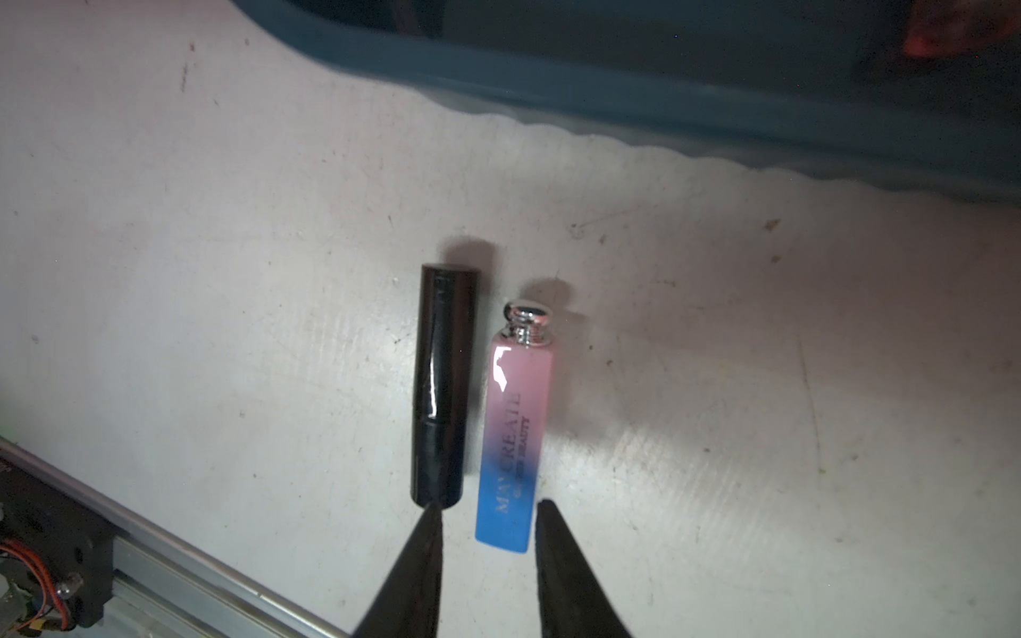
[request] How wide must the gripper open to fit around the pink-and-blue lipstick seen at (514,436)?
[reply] approx. 0.8 inches
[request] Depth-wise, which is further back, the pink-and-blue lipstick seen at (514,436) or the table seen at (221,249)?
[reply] the table
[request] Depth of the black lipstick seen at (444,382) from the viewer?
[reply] approx. 4.8 inches
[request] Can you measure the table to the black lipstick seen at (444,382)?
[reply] approx. 4.6 inches
